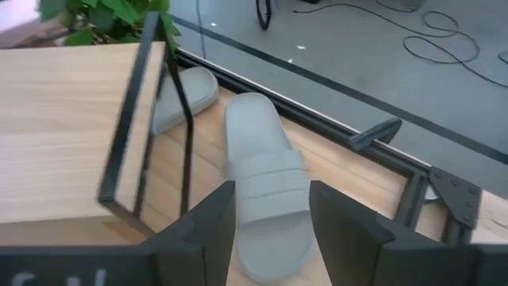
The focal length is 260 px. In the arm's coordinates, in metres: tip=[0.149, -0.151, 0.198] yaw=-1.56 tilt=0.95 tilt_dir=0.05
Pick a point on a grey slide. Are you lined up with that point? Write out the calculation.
Grey slide: pixel (266, 187)
Going straight down, the gripper lands at: (269, 265)
Error right in the picture ≈ -0.001 m
Error up in the picture ≈ 0.071 m
Picture right, in the arm's axes = (cos(yaw), sin(yaw)) = (cos(-1.56), sin(-1.56)) = (0.011, -1.000)
Picture up, in the arm's axes = (-sin(yaw), cos(yaw)) = (1.000, 0.011)
Move = error right * picture right + error up * picture up = -0.001 * (0.011, -1.000) + 0.071 * (1.000, 0.011) = (0.071, 0.002) m
New position = tip + move = (0.149, -0.151) + (0.071, 0.002) = (0.220, -0.149) m
Distance to move = sqrt(0.071^2 + 0.002^2) = 0.071 m
Lined up (within 0.02 m)? 0.071 >= 0.02, so no
